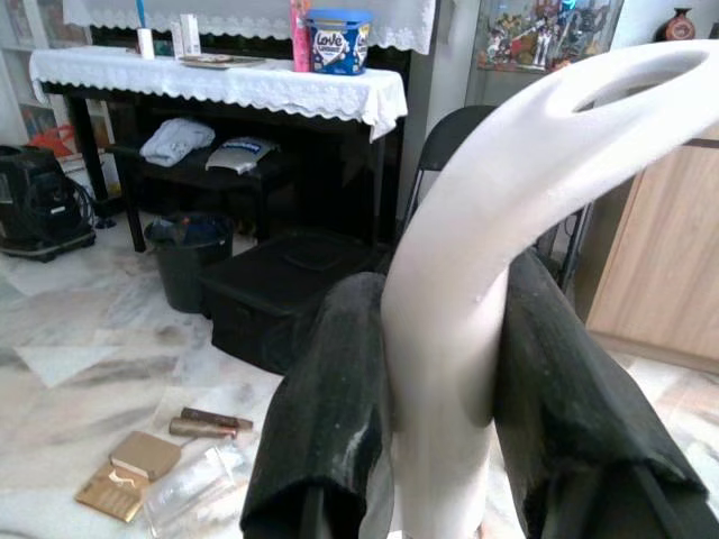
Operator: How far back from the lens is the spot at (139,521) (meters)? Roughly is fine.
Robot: That's 0.84 m.
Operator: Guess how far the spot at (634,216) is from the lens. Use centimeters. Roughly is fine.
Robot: It's 114 cm away.
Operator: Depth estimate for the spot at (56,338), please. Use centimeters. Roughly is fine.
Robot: The spot at (56,338) sits about 125 cm away.
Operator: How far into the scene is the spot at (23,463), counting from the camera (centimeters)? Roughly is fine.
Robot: I'd say 93 cm.
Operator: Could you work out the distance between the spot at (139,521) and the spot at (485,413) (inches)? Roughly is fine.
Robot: It's about 39 in.
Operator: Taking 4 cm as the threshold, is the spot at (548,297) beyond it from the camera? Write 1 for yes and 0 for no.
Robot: 1
